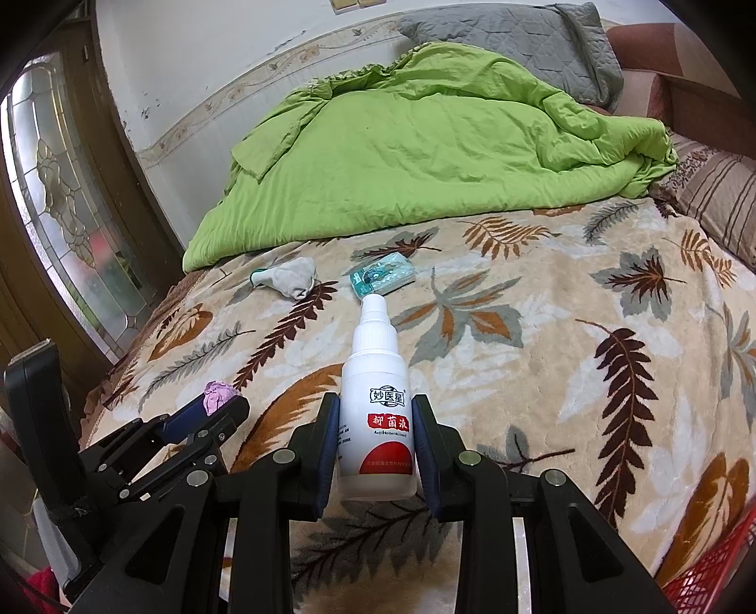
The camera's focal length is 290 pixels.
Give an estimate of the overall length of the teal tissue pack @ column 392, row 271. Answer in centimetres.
Best guess, 7.9 cm.
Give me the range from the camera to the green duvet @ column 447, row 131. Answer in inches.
About 19.9 in from the camera.
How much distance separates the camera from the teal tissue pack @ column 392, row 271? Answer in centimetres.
It's 35.1 cm away.
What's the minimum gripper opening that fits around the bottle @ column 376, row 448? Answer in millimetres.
Best guess: 27 mm.
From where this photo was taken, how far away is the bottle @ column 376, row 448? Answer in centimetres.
Depth: 9.7 cm.
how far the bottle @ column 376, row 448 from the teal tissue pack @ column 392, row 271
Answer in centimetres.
It comes to 27.8 cm.
